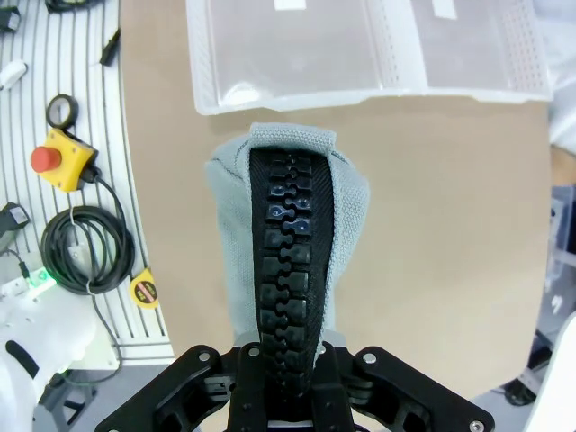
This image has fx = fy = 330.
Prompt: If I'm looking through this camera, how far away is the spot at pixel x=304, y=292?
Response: 8.5cm

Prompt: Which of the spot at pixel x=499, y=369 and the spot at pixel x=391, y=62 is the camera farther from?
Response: The spot at pixel x=499, y=369

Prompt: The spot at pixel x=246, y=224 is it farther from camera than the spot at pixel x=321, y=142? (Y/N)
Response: Y

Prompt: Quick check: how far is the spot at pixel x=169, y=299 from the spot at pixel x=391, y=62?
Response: 37.2cm

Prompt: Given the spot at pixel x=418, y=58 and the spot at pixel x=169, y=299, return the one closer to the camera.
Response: The spot at pixel x=418, y=58

